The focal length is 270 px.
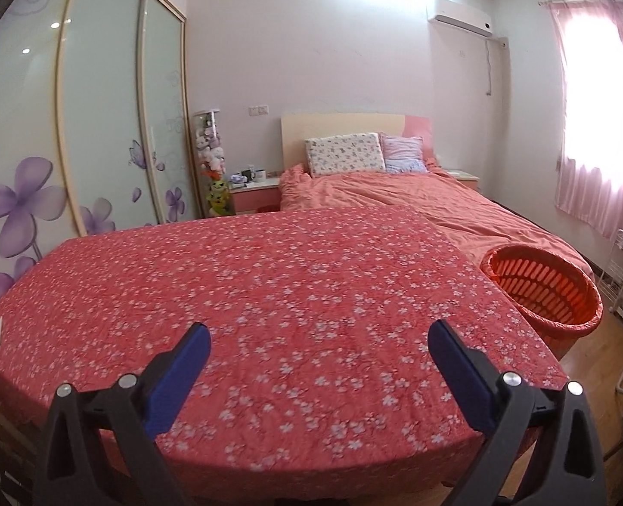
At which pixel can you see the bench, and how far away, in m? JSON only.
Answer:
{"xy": [245, 282], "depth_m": 0.390}

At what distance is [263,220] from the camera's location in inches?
24.38

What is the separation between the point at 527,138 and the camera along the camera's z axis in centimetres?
200.0

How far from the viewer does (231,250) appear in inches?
19.08

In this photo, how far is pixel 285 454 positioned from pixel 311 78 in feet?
8.505

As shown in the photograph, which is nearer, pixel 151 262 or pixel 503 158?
pixel 151 262

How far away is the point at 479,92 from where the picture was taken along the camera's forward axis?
7.113ft

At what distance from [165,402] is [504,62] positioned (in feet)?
12.466

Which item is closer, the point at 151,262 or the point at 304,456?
the point at 304,456

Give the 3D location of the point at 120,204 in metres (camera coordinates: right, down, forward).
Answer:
(-1.069, -0.271, 1.176)

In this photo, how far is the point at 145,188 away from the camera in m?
1.455

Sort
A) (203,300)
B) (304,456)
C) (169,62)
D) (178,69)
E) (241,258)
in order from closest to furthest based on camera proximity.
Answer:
(304,456), (203,300), (241,258), (169,62), (178,69)

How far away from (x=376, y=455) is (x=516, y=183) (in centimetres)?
334.0

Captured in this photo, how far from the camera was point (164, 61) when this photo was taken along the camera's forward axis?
1443 mm

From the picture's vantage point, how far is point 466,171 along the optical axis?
2609 millimetres

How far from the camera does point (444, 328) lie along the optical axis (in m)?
0.095

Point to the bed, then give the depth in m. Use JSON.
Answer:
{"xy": [408, 196], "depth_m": 1.652}

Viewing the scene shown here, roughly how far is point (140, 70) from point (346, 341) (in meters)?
1.931

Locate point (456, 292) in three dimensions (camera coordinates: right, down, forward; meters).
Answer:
(0.206, 0.056, 0.333)
